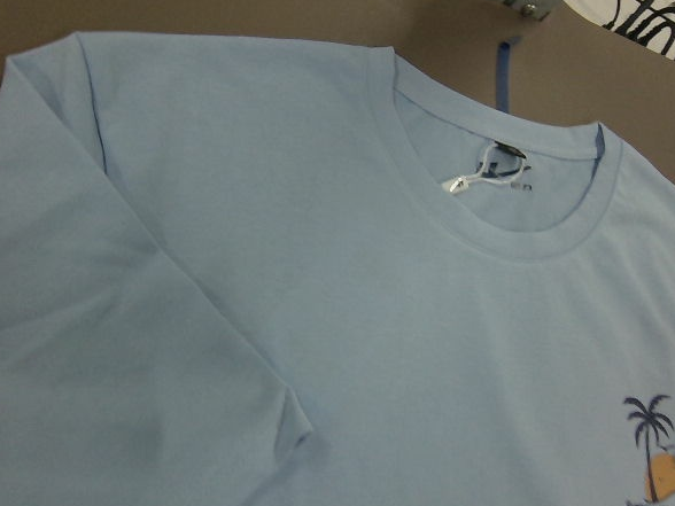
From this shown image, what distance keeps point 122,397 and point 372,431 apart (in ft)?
0.35

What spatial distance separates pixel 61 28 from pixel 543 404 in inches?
11.65

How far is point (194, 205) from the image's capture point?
0.769 ft

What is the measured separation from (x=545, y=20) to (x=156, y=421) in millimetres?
360

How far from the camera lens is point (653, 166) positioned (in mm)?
387

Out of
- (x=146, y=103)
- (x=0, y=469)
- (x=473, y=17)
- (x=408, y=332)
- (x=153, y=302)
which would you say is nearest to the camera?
(x=0, y=469)

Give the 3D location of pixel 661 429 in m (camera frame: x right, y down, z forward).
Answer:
(0.192, 0.105, 0.315)

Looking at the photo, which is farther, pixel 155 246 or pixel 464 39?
pixel 464 39

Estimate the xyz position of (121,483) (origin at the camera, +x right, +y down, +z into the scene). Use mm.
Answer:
(-79, 84, 193)

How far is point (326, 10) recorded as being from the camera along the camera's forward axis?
11.77 inches

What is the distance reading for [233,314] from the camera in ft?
0.75

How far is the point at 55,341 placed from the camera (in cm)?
19.7

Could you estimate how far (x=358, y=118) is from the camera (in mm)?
286

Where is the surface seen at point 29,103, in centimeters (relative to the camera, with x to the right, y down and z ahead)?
(-12.6, -6.1, 21.8)

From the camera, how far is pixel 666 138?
15.91 inches

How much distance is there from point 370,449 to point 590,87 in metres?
0.30

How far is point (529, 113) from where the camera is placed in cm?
34.6

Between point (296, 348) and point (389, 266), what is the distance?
2.57 inches

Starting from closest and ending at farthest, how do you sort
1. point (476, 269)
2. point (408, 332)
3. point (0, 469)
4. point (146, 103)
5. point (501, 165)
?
1. point (0, 469)
2. point (146, 103)
3. point (408, 332)
4. point (476, 269)
5. point (501, 165)

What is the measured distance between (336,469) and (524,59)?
28.6cm

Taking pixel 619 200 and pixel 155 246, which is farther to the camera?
pixel 619 200

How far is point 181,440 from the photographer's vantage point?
0.20 m

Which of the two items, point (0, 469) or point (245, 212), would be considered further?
point (245, 212)
